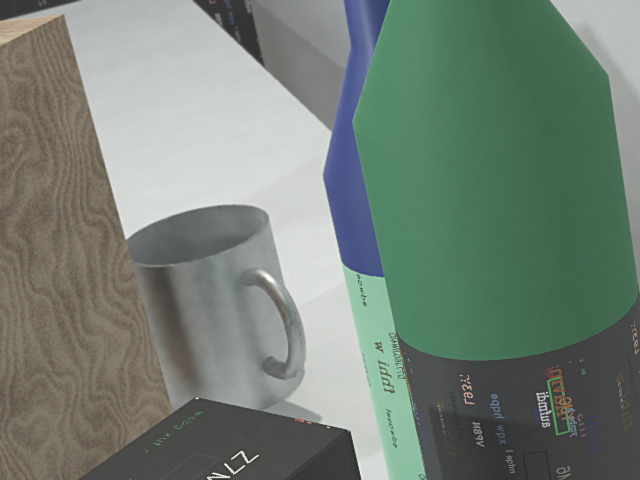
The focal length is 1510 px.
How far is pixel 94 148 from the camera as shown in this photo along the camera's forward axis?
75.4cm

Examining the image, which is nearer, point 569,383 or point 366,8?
point 569,383

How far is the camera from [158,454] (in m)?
0.463

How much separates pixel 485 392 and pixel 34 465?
0.286 metres

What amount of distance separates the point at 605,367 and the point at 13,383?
30.7 cm

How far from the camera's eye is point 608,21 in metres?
0.926

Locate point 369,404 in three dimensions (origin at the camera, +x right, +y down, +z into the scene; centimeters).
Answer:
(2.7, 9.0, 82.5)

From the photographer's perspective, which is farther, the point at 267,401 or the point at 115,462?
the point at 267,401

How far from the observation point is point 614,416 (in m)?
0.517

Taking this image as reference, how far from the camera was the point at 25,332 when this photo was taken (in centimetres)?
70.8

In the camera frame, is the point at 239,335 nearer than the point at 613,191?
No

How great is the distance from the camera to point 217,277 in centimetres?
81.3

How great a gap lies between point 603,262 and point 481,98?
0.073 m

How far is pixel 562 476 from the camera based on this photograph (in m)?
0.517

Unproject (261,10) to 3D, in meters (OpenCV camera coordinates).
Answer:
(-0.082, -0.323, 2.116)

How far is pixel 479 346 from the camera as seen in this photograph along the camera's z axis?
502 millimetres

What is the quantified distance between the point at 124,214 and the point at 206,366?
0.403 m

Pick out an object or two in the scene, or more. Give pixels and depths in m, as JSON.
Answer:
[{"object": "mug", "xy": [219, 307], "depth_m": 0.819}]
